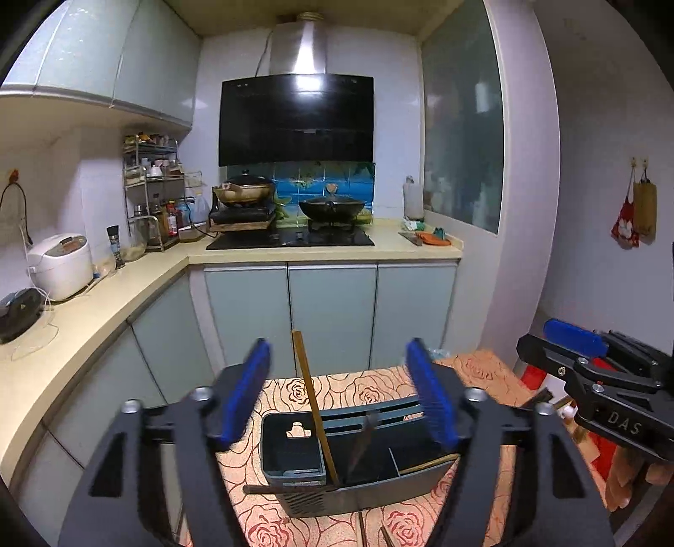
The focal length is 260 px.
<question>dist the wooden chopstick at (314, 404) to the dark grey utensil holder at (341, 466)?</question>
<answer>They're about 11.6 centimeters apart.</answer>
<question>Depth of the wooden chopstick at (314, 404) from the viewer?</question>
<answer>Roughly 20.1 centimeters from the viewpoint.</answer>
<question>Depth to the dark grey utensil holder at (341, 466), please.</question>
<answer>Estimated at 24.0 centimeters.</answer>
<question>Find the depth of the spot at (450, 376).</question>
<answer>8.9 centimeters or so.</answer>
